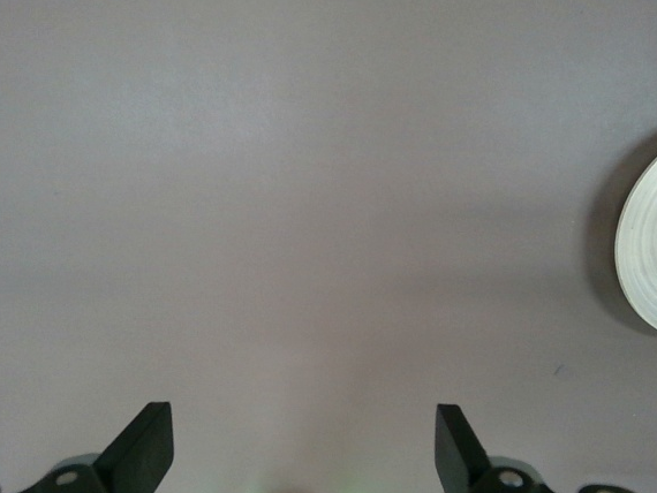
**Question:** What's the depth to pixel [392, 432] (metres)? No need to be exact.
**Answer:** 0.67 m

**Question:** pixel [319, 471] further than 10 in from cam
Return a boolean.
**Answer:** True

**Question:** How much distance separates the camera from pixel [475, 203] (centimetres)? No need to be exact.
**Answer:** 59 cm

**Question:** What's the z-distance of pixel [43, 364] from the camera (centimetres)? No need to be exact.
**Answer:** 67 cm

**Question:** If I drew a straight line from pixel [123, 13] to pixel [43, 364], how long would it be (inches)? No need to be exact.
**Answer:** 20 in

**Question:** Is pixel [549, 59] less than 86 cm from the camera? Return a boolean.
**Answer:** True

